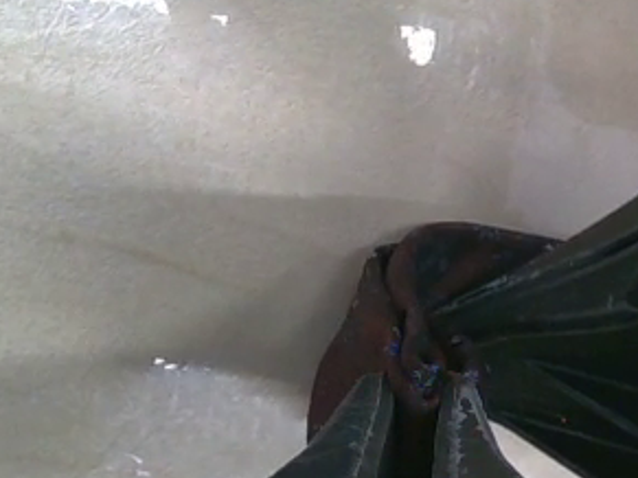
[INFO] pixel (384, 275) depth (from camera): 0.181 m
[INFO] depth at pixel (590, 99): 0.221 m
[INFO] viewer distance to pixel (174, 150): 0.178 m
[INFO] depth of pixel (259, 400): 0.195 m
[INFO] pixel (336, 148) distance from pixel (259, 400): 0.059 m
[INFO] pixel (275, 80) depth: 0.184 m
